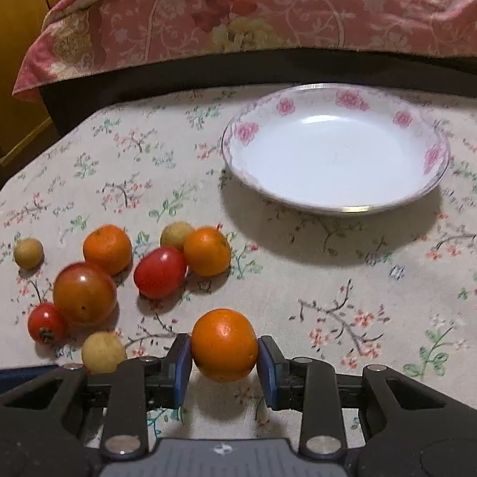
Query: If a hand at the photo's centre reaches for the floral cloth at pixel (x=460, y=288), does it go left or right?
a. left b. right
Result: b. right
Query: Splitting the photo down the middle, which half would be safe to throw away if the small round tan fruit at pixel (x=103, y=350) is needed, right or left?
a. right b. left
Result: a. right
